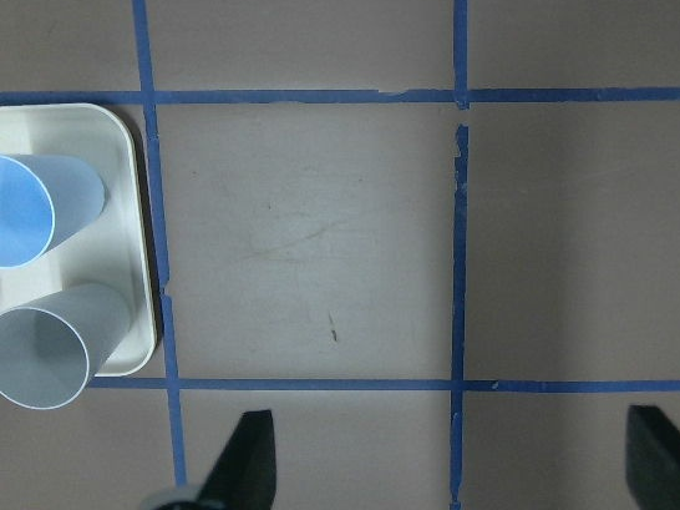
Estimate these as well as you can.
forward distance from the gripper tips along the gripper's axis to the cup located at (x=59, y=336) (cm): 28.7
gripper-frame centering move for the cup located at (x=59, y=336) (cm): left 28.6, then down 7.3
